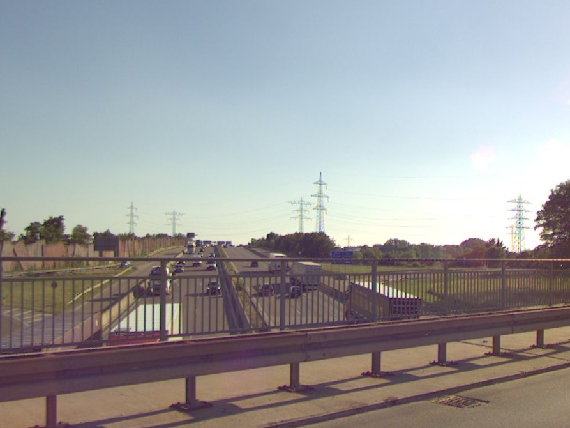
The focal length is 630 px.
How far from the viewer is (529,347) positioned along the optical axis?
388 inches

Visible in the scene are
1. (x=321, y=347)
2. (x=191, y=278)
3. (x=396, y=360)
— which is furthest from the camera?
(x=191, y=278)

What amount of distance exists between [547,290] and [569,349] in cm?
751

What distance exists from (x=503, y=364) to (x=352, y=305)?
417cm

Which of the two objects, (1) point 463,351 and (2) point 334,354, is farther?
(1) point 463,351

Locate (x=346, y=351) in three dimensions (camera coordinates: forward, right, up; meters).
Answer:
(6.97, 0.71, -1.47)

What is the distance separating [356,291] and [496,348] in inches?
129

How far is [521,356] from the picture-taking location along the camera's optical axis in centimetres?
907

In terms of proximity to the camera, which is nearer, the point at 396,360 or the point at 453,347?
the point at 396,360

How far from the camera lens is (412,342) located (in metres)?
7.66

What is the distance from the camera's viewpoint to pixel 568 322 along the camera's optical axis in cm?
1008

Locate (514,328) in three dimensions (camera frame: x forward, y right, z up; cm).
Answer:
(907, 341, -162)

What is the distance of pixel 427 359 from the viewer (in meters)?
8.74

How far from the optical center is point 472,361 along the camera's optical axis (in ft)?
28.2

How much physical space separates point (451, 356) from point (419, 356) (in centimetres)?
49

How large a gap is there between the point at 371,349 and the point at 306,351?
39.3 inches

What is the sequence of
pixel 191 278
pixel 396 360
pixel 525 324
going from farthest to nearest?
pixel 191 278
pixel 525 324
pixel 396 360

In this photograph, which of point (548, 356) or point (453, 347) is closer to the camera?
point (548, 356)

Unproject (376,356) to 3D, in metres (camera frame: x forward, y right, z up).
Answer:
(8.85, 1.34, -1.96)

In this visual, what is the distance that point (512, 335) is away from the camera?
1111 cm

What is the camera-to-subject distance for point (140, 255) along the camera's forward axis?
30.9 ft

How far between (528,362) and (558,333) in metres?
3.51

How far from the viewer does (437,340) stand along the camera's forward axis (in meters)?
7.95
